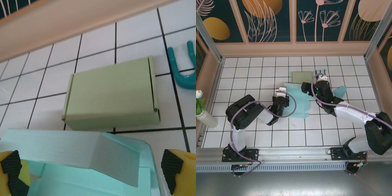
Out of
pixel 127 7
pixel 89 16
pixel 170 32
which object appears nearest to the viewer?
pixel 170 32

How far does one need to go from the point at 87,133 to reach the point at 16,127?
27.3 cm

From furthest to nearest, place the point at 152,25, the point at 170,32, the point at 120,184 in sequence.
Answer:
the point at 152,25
the point at 170,32
the point at 120,184

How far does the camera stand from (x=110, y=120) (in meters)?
0.250

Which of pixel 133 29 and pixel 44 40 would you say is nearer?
pixel 133 29

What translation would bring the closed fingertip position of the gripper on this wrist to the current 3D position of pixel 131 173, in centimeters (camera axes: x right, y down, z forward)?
(4.0, 4.4, 7.8)

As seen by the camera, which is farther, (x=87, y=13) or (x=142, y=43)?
(x=87, y=13)

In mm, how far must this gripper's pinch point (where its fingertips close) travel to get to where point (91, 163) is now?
54

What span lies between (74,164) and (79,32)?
41.1 cm

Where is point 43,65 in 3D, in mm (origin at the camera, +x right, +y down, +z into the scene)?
(-158, -94, 453)

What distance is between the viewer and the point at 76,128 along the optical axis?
0.288 m

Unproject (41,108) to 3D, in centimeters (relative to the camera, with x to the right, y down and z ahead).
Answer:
(-13.1, 2.3, 36.4)

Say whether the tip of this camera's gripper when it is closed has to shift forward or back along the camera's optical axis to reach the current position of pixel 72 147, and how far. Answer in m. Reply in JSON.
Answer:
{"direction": "forward", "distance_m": 0.067}

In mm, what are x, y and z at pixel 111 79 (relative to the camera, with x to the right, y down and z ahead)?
(22, -31, 273)

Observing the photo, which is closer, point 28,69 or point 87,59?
point 87,59

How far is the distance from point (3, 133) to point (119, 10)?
426 millimetres

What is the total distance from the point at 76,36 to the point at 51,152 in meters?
0.379

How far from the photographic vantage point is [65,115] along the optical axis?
27.1 cm

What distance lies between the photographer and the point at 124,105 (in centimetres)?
23.8

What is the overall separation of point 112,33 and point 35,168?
341 mm

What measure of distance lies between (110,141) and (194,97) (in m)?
0.158

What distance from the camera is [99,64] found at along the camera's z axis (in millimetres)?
364

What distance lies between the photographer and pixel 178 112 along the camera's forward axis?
243mm

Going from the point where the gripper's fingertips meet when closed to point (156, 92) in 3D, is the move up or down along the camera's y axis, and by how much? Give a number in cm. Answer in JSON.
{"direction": "up", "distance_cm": 4.2}

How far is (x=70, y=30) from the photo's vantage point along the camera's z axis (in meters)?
0.488

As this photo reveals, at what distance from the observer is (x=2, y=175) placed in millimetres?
74

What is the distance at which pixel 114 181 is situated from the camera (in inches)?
8.91
